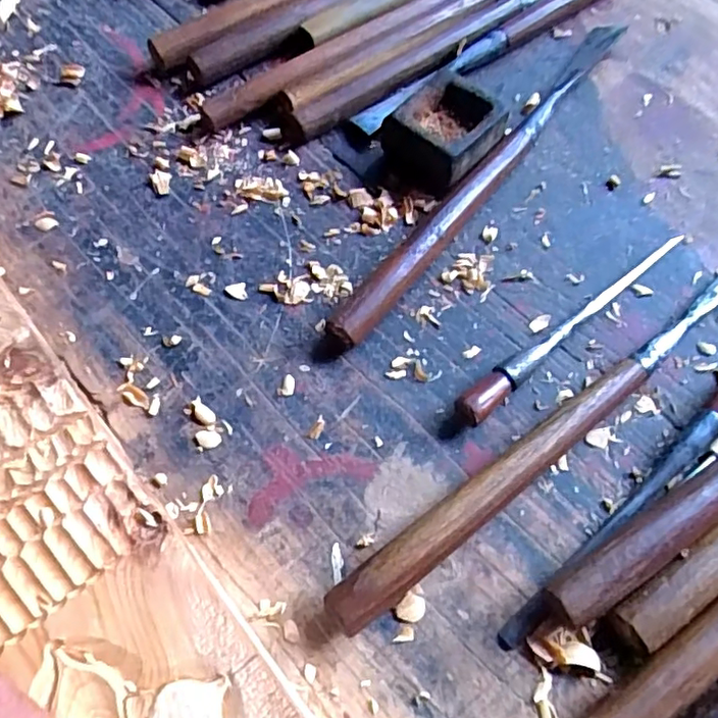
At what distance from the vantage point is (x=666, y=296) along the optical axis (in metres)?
0.29

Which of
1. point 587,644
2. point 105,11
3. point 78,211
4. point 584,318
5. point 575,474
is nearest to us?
point 587,644

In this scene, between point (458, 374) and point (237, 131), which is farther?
point (237, 131)

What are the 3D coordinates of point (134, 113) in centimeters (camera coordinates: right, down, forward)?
(-12.9, -14.0, 35.1)

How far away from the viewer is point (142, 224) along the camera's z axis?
0.32 meters

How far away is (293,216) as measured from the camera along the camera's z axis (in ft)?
1.04

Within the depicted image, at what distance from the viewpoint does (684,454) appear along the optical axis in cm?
24.9

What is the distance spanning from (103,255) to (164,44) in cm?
13.5

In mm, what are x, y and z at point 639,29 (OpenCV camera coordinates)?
(167, -196, 364)

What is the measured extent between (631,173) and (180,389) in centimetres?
25.4

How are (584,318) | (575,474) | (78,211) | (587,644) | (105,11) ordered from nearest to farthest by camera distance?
(587,644) < (575,474) < (584,318) < (78,211) < (105,11)

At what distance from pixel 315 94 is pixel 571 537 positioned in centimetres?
25.7

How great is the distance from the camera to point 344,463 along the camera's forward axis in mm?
259

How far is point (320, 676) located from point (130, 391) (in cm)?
14.2

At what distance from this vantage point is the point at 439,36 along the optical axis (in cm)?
35.4

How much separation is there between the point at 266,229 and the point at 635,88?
0.23 meters

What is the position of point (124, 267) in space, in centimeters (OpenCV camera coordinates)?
(-11.6, -4.5, 30.3)

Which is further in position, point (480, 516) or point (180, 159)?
point (180, 159)

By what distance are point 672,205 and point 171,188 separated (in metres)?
0.26

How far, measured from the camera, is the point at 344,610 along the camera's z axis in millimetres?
215

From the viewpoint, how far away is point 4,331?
0.25 m

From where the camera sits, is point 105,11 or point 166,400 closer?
point 166,400

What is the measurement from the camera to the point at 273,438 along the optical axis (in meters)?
0.26
